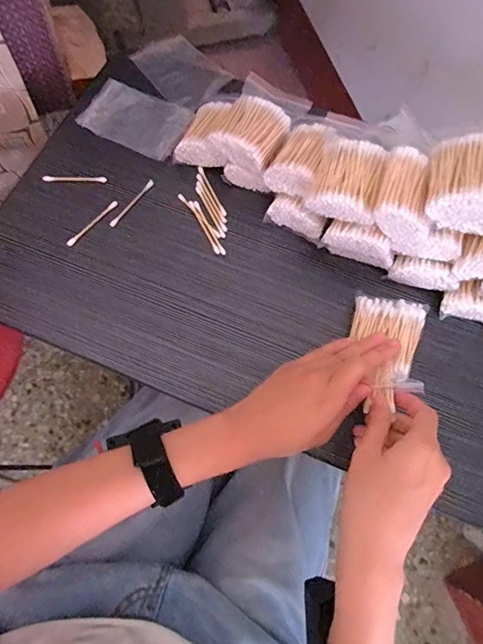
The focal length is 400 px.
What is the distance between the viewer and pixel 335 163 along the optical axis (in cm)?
36.9

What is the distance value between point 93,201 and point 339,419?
342 millimetres

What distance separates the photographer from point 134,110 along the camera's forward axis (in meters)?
0.49

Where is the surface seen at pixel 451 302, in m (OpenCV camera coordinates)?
(0.207, -0.019, 0.394)

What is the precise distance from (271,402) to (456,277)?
0.22 metres

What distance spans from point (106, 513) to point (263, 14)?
1.40m

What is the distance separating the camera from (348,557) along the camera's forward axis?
0.27 meters

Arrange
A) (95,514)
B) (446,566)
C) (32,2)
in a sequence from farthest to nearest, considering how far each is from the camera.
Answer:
1. (446,566)
2. (32,2)
3. (95,514)

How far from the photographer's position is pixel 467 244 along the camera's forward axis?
14.55 inches

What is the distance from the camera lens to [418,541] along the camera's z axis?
2.557 feet

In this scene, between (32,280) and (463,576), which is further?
(463,576)

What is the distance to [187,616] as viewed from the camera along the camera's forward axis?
37.7cm

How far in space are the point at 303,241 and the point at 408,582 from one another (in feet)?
2.34

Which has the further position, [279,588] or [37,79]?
[37,79]

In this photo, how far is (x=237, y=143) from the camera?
1.284 ft

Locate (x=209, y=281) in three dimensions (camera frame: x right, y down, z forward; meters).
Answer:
(-0.033, -0.043, 0.422)

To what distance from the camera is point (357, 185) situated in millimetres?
357

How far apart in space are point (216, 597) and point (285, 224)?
1.241 feet

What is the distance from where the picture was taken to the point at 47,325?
1.328ft

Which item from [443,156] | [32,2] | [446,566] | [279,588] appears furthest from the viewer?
[446,566]

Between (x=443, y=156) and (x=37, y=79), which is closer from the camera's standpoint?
(x=443, y=156)

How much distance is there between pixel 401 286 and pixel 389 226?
9.4cm

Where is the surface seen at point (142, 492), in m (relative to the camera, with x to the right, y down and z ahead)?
(-0.076, 0.131, 0.308)
